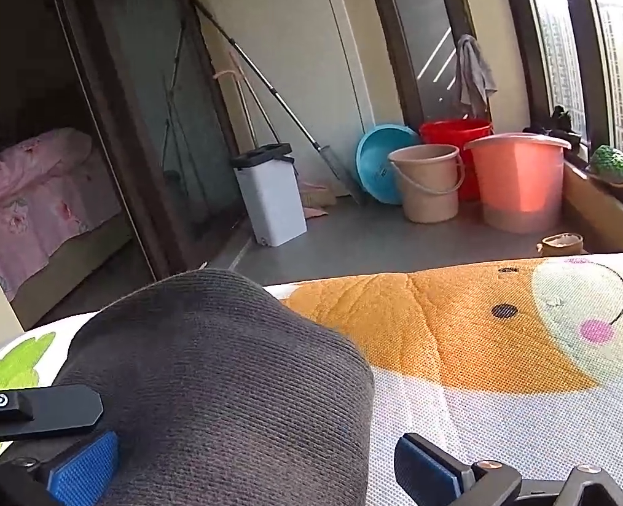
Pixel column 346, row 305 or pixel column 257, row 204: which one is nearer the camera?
pixel column 346, row 305
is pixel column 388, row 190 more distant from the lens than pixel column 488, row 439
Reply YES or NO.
YES
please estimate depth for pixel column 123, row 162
1.4 m
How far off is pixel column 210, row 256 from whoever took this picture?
1.8 m
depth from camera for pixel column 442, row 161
1.6 m
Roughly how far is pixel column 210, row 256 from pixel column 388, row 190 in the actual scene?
0.8 m
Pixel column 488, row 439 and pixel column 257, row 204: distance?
1.7 m
